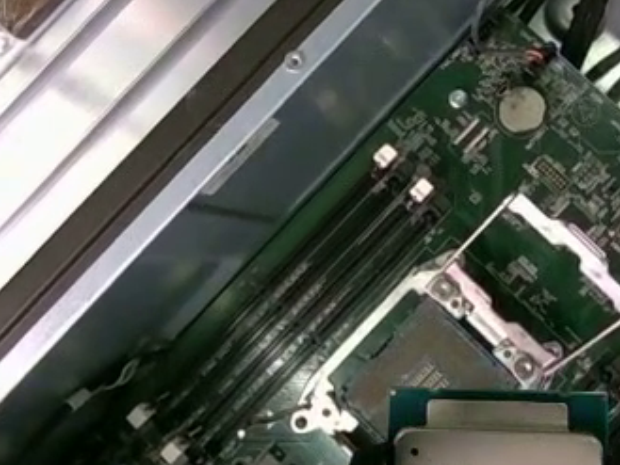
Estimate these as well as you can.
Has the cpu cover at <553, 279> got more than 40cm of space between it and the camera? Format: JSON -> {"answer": false}
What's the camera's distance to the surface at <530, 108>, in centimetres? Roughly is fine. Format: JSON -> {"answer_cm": 30}
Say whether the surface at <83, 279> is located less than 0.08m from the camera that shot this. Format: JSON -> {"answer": false}
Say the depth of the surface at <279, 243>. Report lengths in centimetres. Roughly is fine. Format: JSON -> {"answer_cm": 33}
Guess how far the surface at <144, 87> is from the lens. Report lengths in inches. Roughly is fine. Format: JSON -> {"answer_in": 15}
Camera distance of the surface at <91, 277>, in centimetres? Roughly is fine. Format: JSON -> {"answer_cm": 18}
